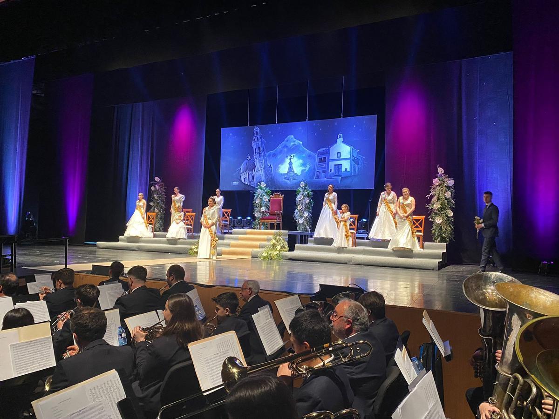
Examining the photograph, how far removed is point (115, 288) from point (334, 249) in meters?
6.74

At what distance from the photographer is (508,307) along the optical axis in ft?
5.08

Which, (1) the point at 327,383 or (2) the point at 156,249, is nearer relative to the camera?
(1) the point at 327,383

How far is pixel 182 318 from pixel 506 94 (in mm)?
9767

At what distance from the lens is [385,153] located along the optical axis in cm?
1113

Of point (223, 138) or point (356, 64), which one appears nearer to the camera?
point (356, 64)

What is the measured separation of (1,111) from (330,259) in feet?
31.6

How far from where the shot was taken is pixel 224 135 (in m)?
14.6

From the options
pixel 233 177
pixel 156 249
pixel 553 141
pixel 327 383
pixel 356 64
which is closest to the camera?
pixel 327 383

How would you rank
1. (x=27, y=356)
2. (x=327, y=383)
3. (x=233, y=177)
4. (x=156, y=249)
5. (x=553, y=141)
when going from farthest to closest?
(x=233, y=177) > (x=156, y=249) > (x=553, y=141) > (x=27, y=356) > (x=327, y=383)

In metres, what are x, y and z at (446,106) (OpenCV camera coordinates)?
(4.06, -2.49, 10.35)

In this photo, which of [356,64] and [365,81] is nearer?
[356,64]

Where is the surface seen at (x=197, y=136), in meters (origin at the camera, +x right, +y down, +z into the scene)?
(-2.69, -2.40, 14.05)

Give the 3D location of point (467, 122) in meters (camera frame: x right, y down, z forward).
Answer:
(4.44, -2.05, 10.06)

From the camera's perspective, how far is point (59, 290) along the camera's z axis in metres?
3.83

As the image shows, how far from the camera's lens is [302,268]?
831 cm

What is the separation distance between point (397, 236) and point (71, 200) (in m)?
10.4

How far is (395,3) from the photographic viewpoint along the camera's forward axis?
641 cm

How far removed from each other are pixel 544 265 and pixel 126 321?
7.44m

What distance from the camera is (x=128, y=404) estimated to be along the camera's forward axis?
1313 millimetres

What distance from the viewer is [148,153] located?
1483cm

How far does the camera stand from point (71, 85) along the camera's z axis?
13.6 metres

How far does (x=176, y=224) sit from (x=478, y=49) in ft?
29.0
